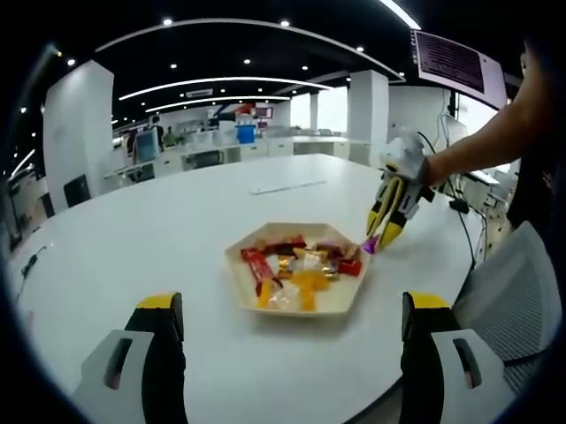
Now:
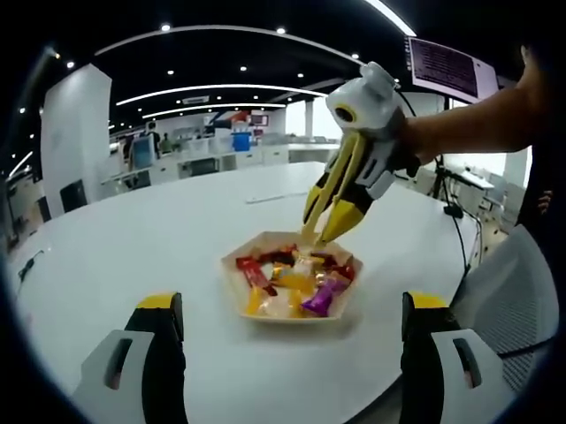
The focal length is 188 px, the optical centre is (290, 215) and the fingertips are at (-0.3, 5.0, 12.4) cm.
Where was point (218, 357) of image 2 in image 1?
[222, 351]
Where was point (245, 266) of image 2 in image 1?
[250, 257]
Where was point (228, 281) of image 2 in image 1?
[232, 273]
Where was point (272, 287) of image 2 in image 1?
[279, 280]
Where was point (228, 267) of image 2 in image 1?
[233, 258]
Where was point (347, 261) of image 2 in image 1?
[354, 254]
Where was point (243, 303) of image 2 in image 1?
[248, 296]
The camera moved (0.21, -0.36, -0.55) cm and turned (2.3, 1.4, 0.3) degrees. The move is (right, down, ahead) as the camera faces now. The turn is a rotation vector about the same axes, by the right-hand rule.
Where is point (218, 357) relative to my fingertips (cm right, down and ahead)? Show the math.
Same point in image 1: (222, 351)
Lens distortion: too large to triangulate
Depth by eye ≈ 15.6 cm
Right of the camera ≈ -8.2 cm
Down from the camera ≈ 16.3 cm
From the fingertips = (right, down, depth) - fingertips = (-8.2, 16.3, 15.6) - (-0.3, 5.0, 12.4) = (-7.9, 11.3, 3.2) cm
Between the fingers? no
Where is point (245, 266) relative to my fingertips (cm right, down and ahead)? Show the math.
Same point in image 1: (250, 257)
Lens distortion: small
Without the rotation = (250, 257) rotated by (-2.3, -1.4, -0.3) degrees = (245, 265)
Parallax in y = 265 - 266 = -1 px, too small to triangulate
Depth by eye ≈ 28.8 cm
Right of the camera ≈ -7.2 cm
Down from the camera ≈ 8.3 cm
From the fingertips = (right, down, depth) - fingertips = (-7.2, 8.3, 28.8) - (-0.3, 5.0, 12.4) = (-6.9, 3.3, 16.4) cm
Between the fingers? no
